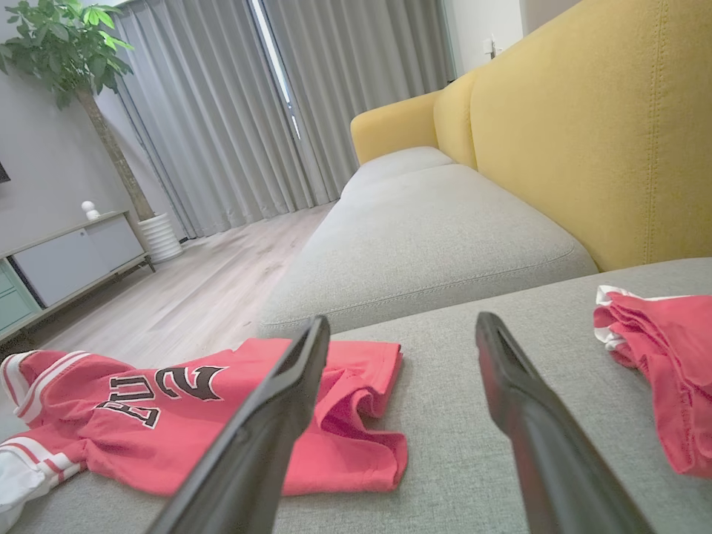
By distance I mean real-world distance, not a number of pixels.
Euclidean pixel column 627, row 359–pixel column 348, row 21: 3.61 meters
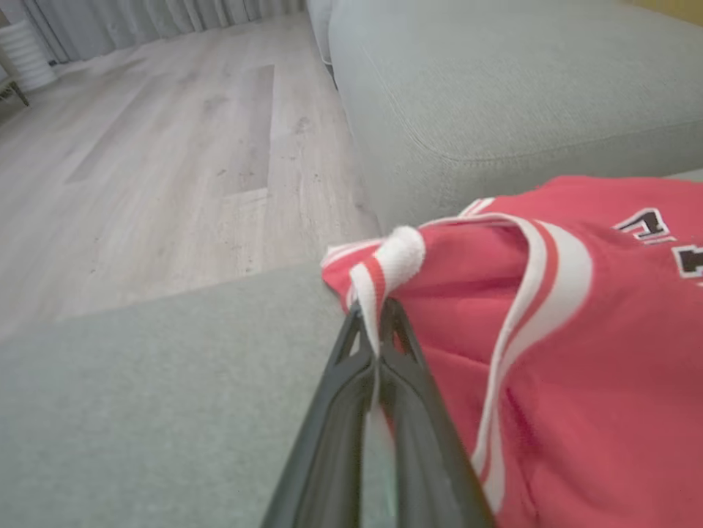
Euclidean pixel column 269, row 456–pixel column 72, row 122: 2.16 meters
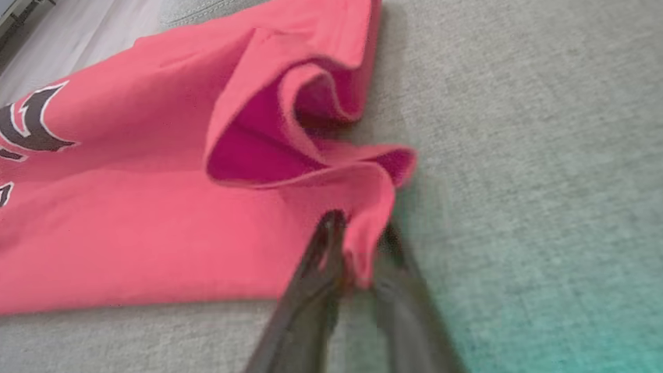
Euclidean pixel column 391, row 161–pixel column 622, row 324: 0.06 meters
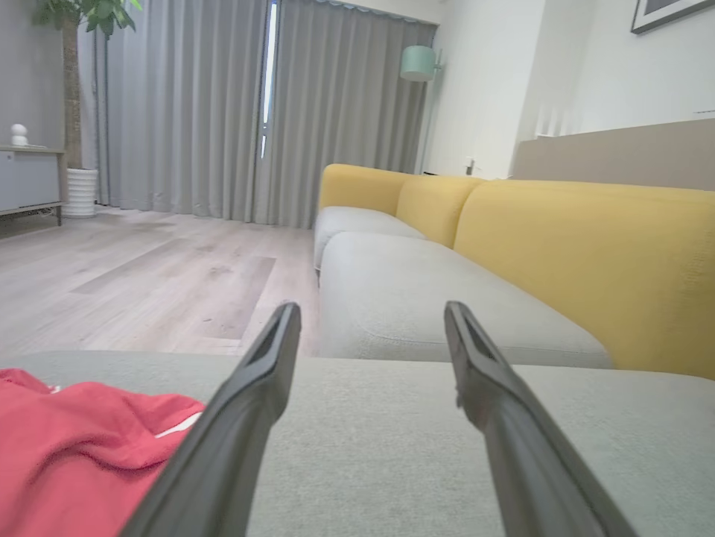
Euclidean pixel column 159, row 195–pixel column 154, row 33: 1.35 meters
